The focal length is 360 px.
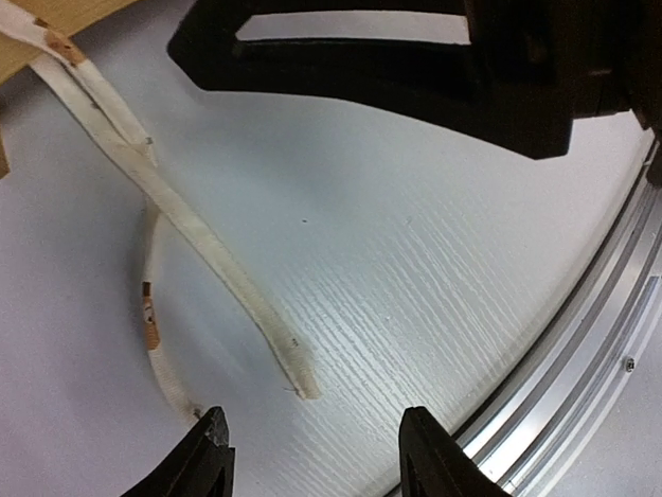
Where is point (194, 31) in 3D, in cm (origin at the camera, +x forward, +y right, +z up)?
(5.8, -2.6, 4.2)

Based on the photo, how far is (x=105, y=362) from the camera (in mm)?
142

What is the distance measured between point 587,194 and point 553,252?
0.204 ft

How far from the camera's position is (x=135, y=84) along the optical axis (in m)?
0.157

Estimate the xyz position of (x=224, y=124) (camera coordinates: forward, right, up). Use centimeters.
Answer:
(16.6, -5.3, 6.1)

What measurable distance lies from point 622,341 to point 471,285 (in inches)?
5.66

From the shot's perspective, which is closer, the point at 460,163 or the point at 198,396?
the point at 198,396

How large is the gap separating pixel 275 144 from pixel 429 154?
0.272ft

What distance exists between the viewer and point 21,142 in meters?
0.140

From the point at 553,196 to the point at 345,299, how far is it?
15.6cm

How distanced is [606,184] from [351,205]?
213 mm

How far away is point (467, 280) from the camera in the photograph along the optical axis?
0.607 feet

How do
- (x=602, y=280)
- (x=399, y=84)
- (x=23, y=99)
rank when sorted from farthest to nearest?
(x=602, y=280) → (x=23, y=99) → (x=399, y=84)

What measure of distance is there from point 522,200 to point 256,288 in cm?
16.3

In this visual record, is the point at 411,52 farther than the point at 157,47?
No

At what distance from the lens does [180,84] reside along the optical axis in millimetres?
163

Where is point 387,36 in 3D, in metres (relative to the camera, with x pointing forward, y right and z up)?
(0.191, 0.035, 0.128)

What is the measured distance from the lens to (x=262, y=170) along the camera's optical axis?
167 millimetres

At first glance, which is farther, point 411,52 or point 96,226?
point 96,226

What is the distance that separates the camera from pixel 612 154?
0.229 m

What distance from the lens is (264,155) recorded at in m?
0.168

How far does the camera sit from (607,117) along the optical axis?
0.234 metres

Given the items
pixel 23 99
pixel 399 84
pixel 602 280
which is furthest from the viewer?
pixel 602 280
